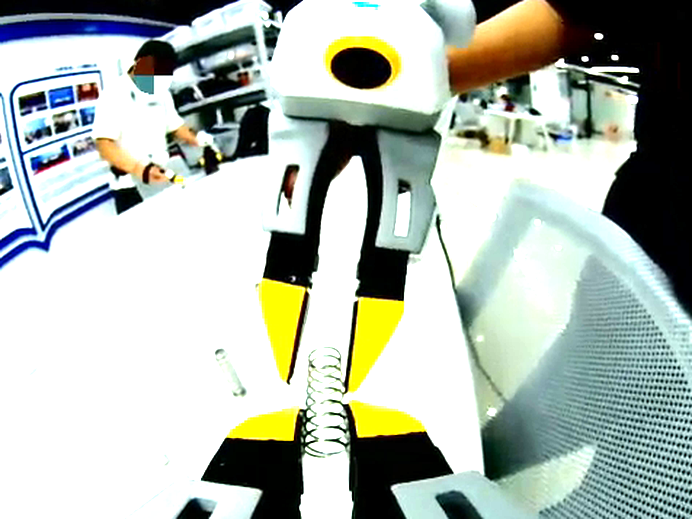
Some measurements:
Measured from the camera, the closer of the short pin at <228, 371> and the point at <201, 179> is the short pin at <228, 371>.
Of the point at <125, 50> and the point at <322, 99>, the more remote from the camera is the point at <125, 50>.
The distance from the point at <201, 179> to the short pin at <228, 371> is one hundred thirty-five centimetres.
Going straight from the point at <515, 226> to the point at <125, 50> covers three hundred thirty-five centimetres.
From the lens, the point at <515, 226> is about thirty centimetres away.
